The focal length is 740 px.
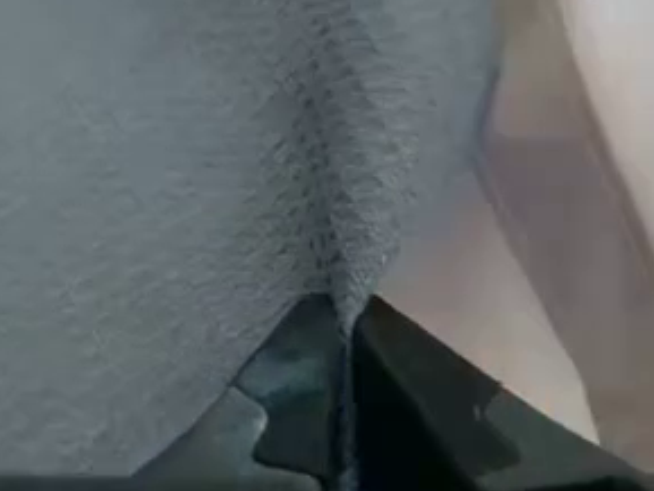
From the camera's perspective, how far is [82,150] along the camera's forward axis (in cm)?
13.2

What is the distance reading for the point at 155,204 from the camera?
130 mm

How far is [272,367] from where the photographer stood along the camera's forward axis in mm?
80

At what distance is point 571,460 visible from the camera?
6.4 centimetres

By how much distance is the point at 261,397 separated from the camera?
0.07 metres

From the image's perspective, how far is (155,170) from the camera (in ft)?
0.43

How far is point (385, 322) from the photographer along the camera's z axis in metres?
0.10

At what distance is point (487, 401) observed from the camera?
0.07 m

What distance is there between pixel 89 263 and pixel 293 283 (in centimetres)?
3.6

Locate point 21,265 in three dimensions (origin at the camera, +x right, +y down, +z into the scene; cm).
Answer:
(-5.4, 0.4, 12.6)

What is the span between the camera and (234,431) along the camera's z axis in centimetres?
6.6

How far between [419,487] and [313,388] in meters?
0.01

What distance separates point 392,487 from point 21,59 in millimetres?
103

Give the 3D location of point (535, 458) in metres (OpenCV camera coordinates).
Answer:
(0.017, 0.018, 0.064)

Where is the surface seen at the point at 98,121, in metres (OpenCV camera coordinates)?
(-0.042, -0.023, 0.133)
